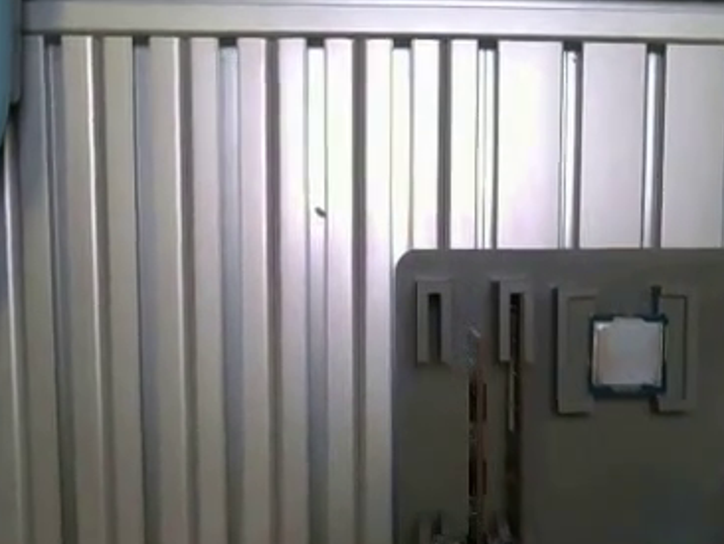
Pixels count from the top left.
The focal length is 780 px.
How far should the jaws open to grab the square silver processor @ (626, 355) in meters? Format: JSON
=> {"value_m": 0.033}
How far is the square silver processor @ (626, 355) from where the picture was taken in meters? Format: JSON
=> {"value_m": 0.354}
